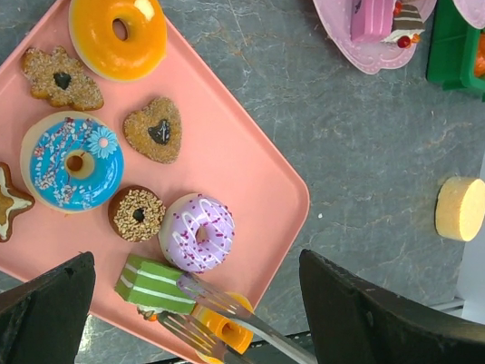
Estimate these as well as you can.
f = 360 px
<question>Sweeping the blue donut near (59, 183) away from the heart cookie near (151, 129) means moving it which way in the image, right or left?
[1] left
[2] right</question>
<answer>[1] left</answer>
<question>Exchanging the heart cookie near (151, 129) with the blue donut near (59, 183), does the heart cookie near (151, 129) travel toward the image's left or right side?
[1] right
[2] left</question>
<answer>[2] left</answer>
